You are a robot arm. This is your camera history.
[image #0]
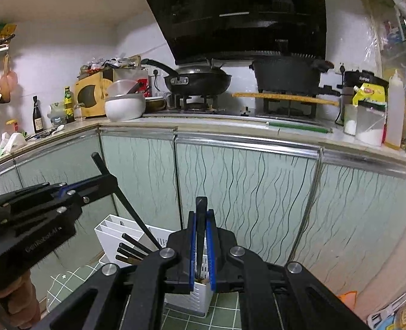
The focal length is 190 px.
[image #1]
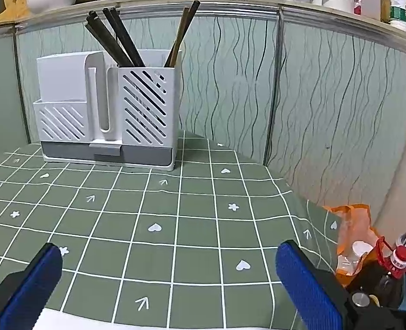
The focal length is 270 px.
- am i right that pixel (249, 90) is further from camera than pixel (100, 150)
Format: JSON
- {"answer": true}
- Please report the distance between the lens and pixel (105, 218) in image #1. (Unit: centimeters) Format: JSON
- {"answer_cm": 30.5}
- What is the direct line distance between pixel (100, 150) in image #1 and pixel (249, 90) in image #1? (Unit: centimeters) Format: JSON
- {"answer_cm": 43.6}
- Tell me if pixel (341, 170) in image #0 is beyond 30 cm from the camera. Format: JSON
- {"answer": true}
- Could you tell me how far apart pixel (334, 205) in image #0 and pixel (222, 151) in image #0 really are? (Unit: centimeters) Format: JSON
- {"answer_cm": 37.0}
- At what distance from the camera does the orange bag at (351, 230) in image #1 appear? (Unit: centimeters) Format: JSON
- {"answer_cm": 64.5}
